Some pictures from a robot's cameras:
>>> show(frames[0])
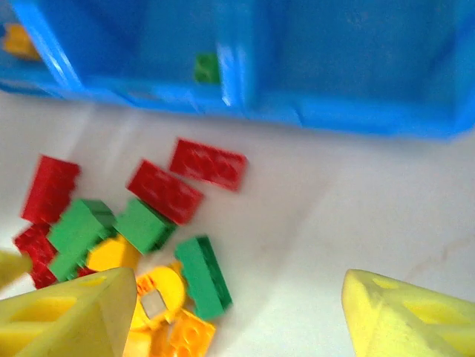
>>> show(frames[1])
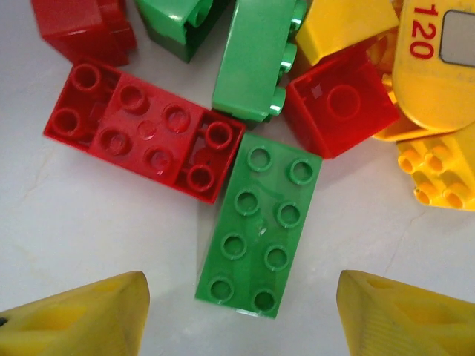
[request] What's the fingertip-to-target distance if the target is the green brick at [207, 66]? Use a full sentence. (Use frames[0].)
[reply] From the fingertips, the distance to the green brick at [207, 66] comes to 208 mm.
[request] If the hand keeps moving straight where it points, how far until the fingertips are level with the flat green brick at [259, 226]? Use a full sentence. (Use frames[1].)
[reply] Only counting the approach direction, the flat green brick at [259, 226] is forward of the fingertip plane by 17 mm.
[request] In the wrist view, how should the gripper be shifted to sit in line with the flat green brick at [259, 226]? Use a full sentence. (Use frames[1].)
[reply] To aim the arm at the flat green brick at [259, 226], jog it 6 mm to the right and 11 mm up.
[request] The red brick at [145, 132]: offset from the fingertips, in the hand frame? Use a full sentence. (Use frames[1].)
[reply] To touch the red brick at [145, 132], the robot must shift its gripper 34 mm to the left, 42 mm up and 28 mm forward.
